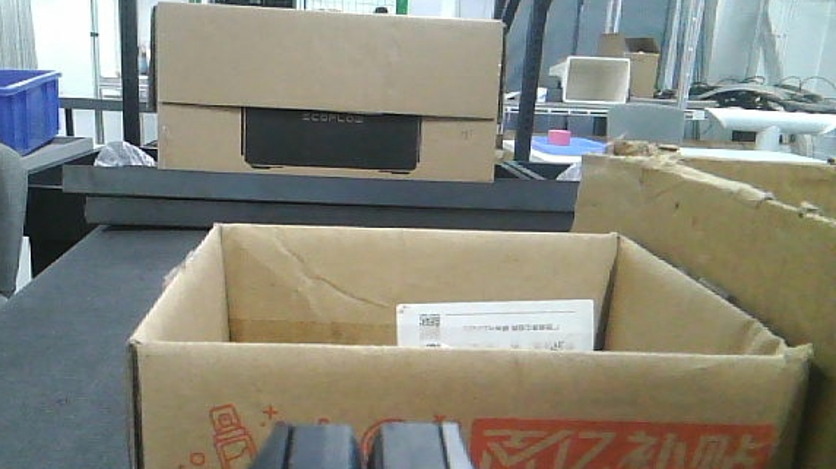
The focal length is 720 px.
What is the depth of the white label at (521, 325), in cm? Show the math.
Real size ≈ 9.9 cm
Edge pixels: (398, 325), (594, 325)
Size in pixels = 594 - 398 = 196 px
Depth = focal length × real size / size in pixels = 720 × 9.9 / 196 = 36.4 cm
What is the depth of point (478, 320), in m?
0.343
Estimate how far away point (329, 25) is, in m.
0.982
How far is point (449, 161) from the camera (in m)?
1.051
